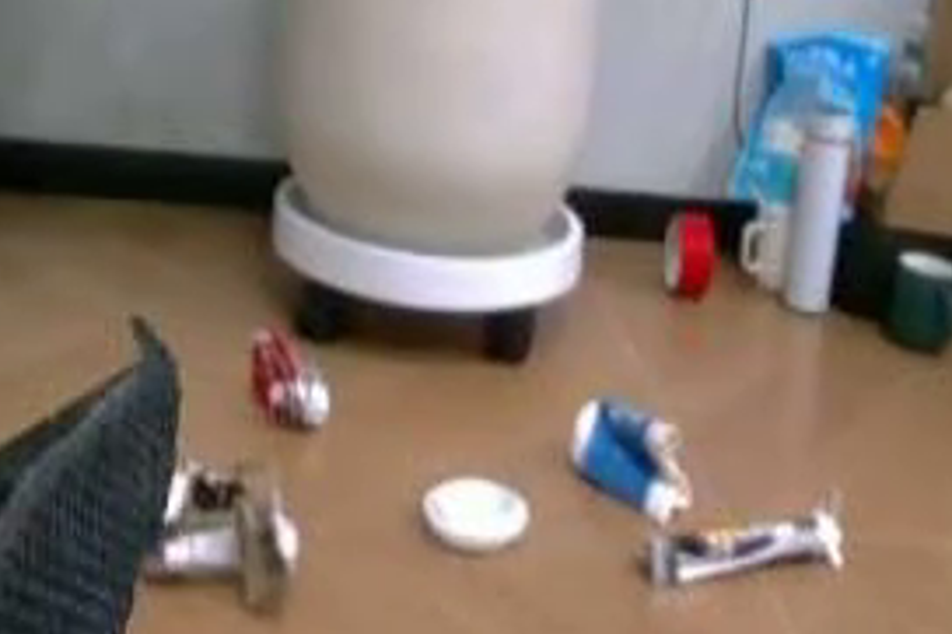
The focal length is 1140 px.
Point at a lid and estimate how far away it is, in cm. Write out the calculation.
Pixel: (470, 513)
Edges: (421, 516), (530, 516)
Apparent size = 530 − 421 = 109 px
True size ≈ 9.7 cm
Depth = focal length × true size / apparent size = 1140 × 9.7 / 109 = 101.4 cm
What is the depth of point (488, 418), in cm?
120.5
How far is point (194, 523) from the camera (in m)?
0.89
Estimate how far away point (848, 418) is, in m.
1.32
